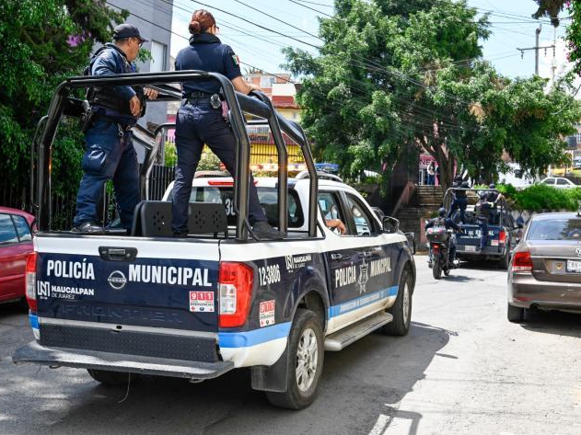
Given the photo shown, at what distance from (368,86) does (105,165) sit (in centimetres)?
2331

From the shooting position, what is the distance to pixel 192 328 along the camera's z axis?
459cm

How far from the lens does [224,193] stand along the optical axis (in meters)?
6.94

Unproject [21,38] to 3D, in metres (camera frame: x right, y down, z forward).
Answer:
(-4.61, -3.08, 11.97)

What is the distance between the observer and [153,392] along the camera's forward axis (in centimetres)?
585

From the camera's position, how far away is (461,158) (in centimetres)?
2772

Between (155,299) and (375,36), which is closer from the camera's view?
(155,299)

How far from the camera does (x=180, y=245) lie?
15.1 ft

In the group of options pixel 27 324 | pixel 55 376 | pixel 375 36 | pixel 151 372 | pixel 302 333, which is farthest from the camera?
pixel 375 36

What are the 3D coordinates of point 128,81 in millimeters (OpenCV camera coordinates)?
(-1181, -993, 5081)

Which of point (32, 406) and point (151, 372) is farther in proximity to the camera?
point (32, 406)

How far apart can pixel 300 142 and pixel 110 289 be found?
6.26 feet

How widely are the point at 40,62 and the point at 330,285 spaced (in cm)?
894

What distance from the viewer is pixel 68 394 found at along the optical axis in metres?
5.76

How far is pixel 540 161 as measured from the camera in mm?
28460

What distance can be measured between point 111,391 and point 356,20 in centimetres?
2617

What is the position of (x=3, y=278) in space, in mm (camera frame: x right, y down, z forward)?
(-3614, 764, 8771)

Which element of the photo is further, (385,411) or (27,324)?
(27,324)

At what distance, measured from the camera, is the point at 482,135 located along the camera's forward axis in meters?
27.1

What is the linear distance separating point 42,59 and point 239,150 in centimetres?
942

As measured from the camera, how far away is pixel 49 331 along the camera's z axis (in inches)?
198

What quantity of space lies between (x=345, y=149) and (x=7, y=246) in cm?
2086

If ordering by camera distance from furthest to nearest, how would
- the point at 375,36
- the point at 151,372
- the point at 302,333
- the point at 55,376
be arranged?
the point at 375,36, the point at 55,376, the point at 302,333, the point at 151,372
